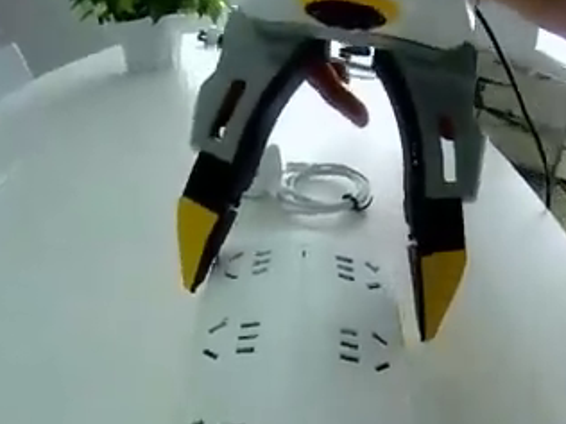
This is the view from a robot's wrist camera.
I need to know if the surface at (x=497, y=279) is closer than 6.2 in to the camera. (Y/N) N.
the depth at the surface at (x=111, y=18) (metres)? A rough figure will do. 0.72 m.
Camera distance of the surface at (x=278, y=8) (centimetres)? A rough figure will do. 11 cm.
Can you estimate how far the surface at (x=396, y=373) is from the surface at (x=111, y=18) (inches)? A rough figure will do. 35 in.
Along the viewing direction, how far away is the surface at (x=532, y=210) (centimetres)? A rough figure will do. 30 cm.
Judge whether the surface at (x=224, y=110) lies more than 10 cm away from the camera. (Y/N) Y.
